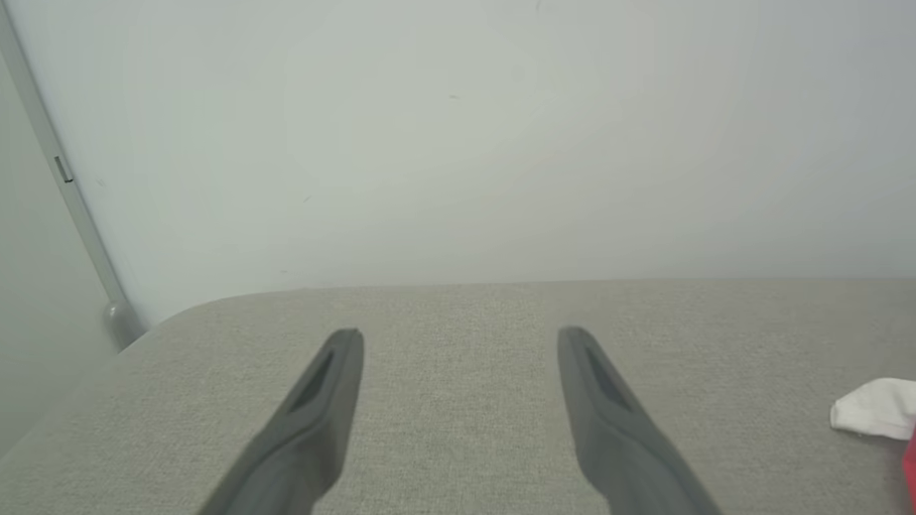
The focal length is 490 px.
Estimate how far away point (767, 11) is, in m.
0.521
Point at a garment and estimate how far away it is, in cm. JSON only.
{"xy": [877, 410], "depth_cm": 27.0}
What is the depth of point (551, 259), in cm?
67.2
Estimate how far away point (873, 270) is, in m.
0.648
